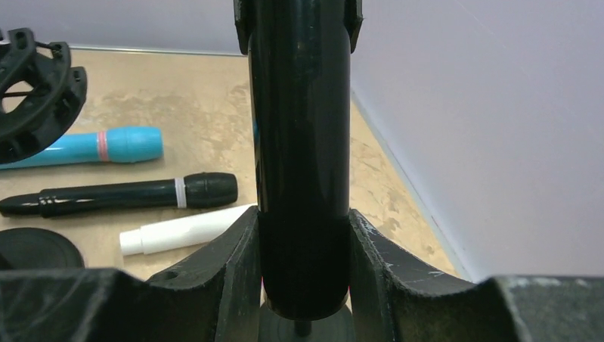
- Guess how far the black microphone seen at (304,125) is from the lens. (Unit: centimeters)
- 10 centimeters
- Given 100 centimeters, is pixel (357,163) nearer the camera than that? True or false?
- true
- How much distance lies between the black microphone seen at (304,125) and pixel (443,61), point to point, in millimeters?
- 472 millimeters
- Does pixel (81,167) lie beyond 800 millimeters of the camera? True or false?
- false
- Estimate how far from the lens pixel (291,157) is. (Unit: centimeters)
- 11 centimeters
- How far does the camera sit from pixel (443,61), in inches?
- 19 inches
